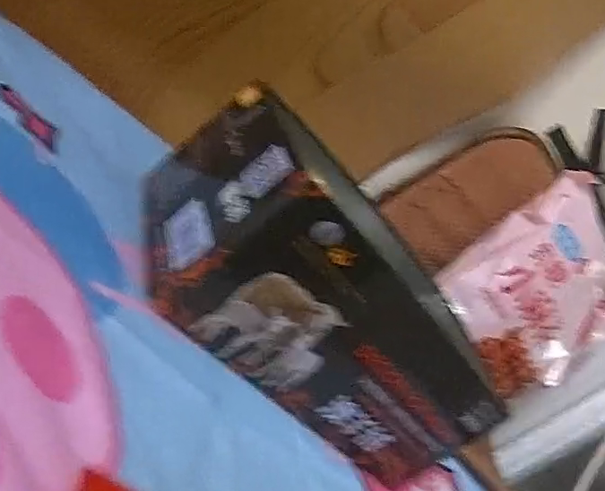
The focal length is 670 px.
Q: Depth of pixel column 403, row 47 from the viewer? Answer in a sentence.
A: The estimated depth of pixel column 403, row 47 from the camera is 46.6 cm.
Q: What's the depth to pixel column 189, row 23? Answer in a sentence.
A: Pixel column 189, row 23 appears at a camera distance of 42.5 cm.
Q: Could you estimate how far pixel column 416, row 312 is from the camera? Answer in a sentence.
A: From the look of it, pixel column 416, row 312 is 28.7 cm from the camera.
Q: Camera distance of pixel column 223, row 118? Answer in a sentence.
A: Along the camera's viewing axis, pixel column 223, row 118 is 33.0 cm out.
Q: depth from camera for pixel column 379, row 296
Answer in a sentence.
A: Measured from the camera, pixel column 379, row 296 is 27.9 cm away.
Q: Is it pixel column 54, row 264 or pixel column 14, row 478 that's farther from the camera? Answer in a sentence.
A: As for pixel column 54, row 264 and pixel column 14, row 478, the farther away is pixel column 54, row 264.
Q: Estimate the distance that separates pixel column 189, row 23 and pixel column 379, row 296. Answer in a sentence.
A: The Euclidean distance from pixel column 189, row 23 to pixel column 379, row 296 measures 24.7 cm.
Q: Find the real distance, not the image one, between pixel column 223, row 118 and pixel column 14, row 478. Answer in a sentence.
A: Measured point to point, pixel column 223, row 118 and pixel column 14, row 478 are 22.5 cm apart.
